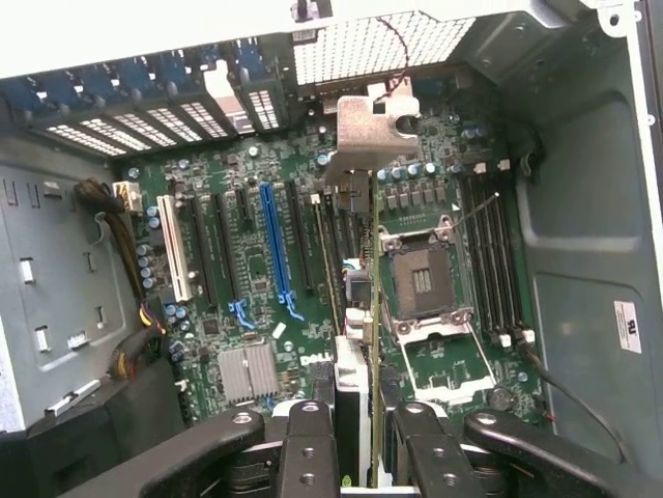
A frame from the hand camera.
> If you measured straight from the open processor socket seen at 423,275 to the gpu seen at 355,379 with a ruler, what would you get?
approx. 221 mm
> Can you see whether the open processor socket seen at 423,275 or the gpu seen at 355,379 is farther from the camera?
the open processor socket
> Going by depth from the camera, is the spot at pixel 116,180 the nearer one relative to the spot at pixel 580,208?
no
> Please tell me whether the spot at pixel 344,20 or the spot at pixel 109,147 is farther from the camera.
the spot at pixel 109,147
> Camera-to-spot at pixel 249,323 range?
approx. 340 mm
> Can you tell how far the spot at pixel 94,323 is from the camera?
approx. 273 mm
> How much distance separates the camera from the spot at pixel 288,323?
approx. 342 mm
